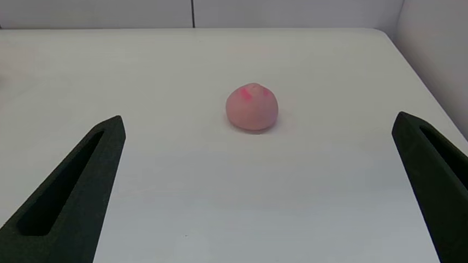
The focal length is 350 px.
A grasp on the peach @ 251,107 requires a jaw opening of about 6.1 centimetres.
